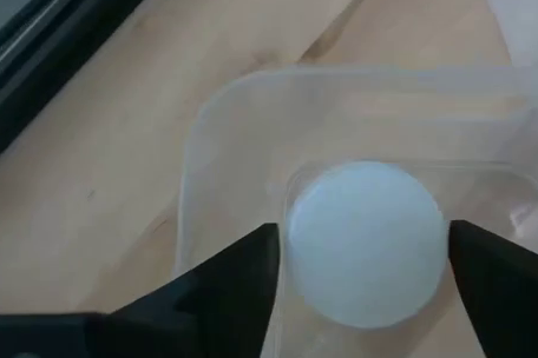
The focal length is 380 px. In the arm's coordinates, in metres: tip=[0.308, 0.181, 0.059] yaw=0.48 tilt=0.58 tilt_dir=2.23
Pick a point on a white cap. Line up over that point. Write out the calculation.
White cap: pixel (366, 243)
Where the gripper would land: (362, 238)
Offset right in the picture ~ 0.002 m
Offset up in the picture ~ -0.001 m
Picture right, in the arm's axes = (cos(yaw), sin(yaw)) = (cos(0.48), sin(0.48)) = (0.887, 0.462)
Picture up, in the arm's axes = (-sin(yaw), cos(yaw)) = (-0.462, 0.887)
Move = offset right * picture right + offset up * picture up = 0.002 * (0.887, 0.462) + (-0.001) * (-0.462, 0.887) = (0.002, 0.000) m
Goal = tip + move = (0.308, 0.181) + (0.002, 0.000) = (0.310, 0.181) m
Distance to move = sqrt(0.002**2 + 0.000**2) = 0.002 m
Lined up before moving (within 0.02 m)? 0.002 < 0.02, so yes
